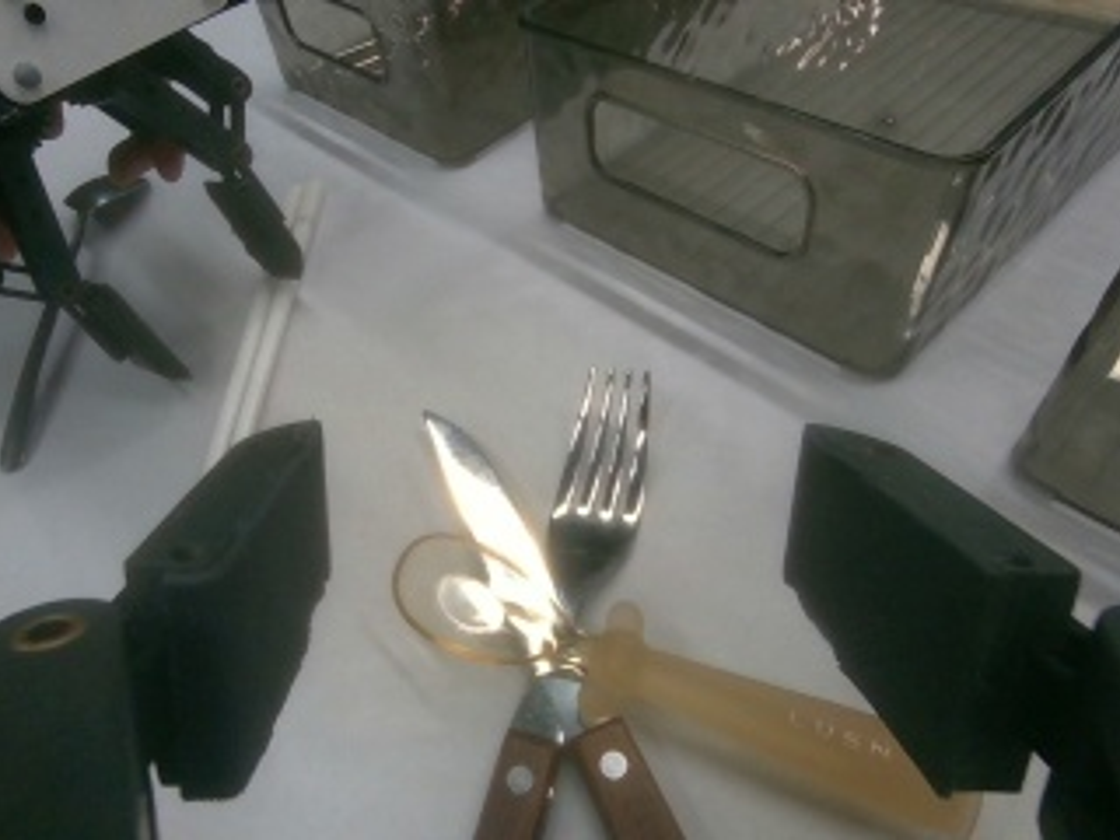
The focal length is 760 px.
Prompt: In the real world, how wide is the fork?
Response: 0.024 meters

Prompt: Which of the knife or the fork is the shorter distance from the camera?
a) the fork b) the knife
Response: b)

